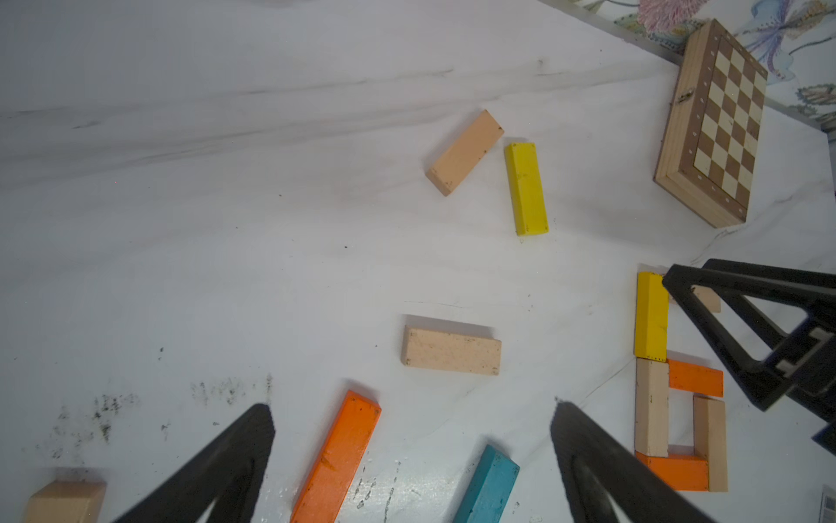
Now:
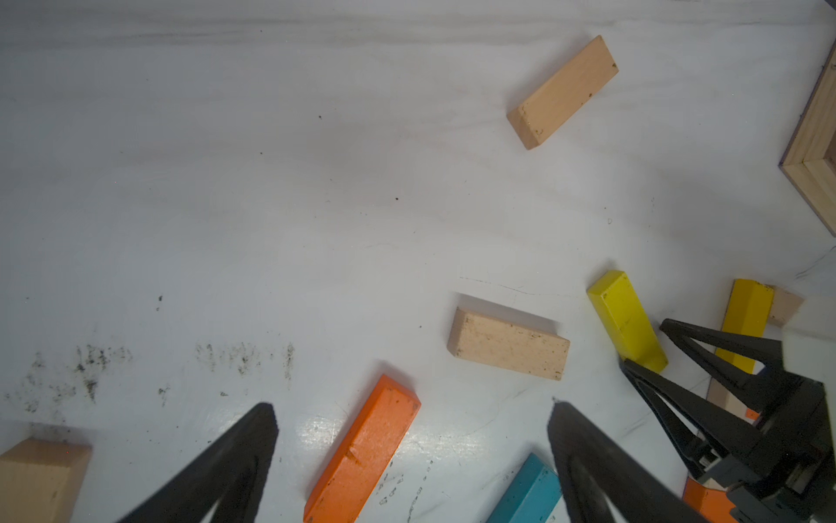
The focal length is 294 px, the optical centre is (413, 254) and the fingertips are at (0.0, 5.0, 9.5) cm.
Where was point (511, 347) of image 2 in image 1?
[451, 352]
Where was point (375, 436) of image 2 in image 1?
[344, 442]
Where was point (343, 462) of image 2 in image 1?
[320, 468]
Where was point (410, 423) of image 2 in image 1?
[374, 427]
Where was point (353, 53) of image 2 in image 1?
[303, 147]
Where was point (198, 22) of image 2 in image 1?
[187, 142]
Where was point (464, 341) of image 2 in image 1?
[411, 351]
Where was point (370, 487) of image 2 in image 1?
[345, 488]
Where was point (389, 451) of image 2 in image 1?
[358, 454]
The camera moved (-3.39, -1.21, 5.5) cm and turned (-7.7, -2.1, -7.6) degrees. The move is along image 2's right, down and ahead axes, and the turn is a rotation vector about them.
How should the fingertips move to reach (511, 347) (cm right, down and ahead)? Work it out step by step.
In image 1: (451, 352)
Lens distortion: small
Corrected for the turn = (451, 352) rotated by (7.7, 2.1, 7.6) degrees = (450, 315)
Parallax in x = 450 - 511 = -61 px
Pixels from centre = 450 - 413 = 37 px
Depth = (focal length * move right - pixels from centre * move ahead) / parallax = (294 * (-3.39) - 37 * 5.5) / (-61) = (-996.66 - 203.5) / (-61) = -1200.16 / (-61) = 19.7 cm
Right of the camera ~ 6.5 cm
Down from the camera ~ 5.8 cm
From the fingertips = (right, down, depth) - fingertips = (6.5, 5.8, 19.7) - (0.0, 5.0, 9.5) = (6.5, 0.8, 10.2) cm
Would closing now pinch that exact spot? no
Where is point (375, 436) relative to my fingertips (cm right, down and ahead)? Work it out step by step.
In image 1: (344, 442)
Lens distortion: small
Corrected for the turn = (344, 442) rotated by (7.7, 2.1, 7.6) degrees = (340, 380)
Parallax in y = 380 - 436 = -56 px
Pixels from centre = 380 - 254 = 126 px
Depth = (focal length * move down - pixels from centre * move ahead) / parallax = (294 * (-1.21) - 126 * 5.5) / (-56) = (-355.74 - 693) / (-56) = -1048.74 / (-56) = 18.7 cm
Right of the camera ~ -2.5 cm
Down from the camera ~ 10.8 cm
From the fingertips = (right, down, depth) - fingertips = (-2.5, 10.8, 18.7) - (0.0, 5.0, 9.5) = (-2.5, 5.8, 9.2) cm
Would closing now pinch that exact spot? no
